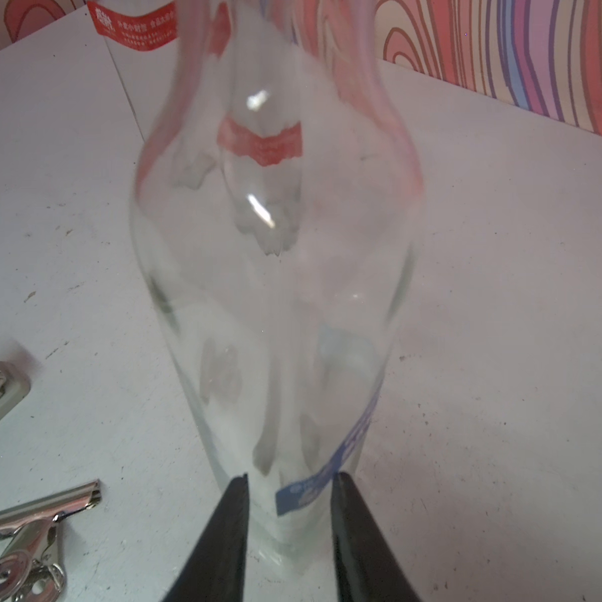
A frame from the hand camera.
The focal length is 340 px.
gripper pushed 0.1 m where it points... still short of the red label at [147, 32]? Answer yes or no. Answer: yes
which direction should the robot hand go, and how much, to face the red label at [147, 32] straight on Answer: left by 0.107 m and up by 0.141 m
